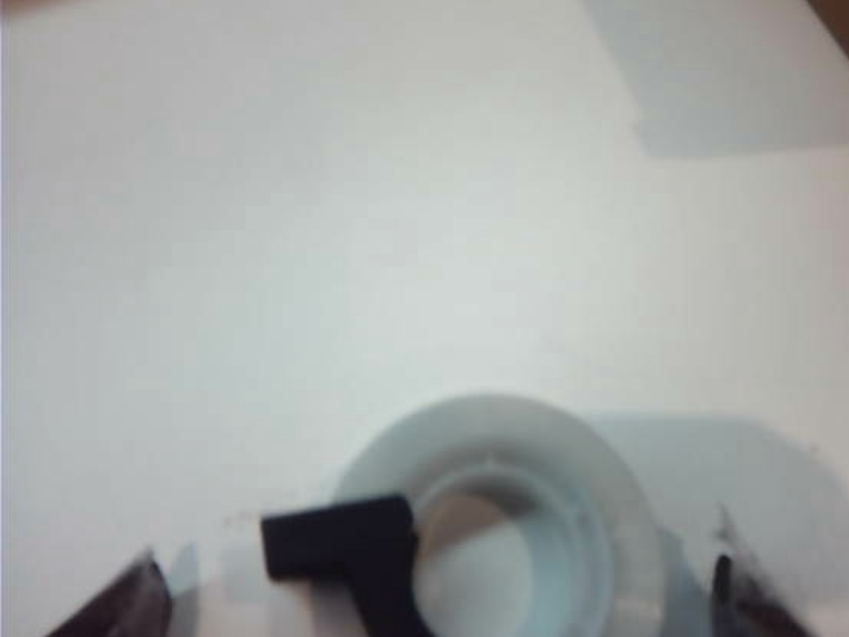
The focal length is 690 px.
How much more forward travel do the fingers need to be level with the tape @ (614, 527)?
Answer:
about 1.0 cm
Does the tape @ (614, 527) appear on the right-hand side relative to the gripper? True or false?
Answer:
true
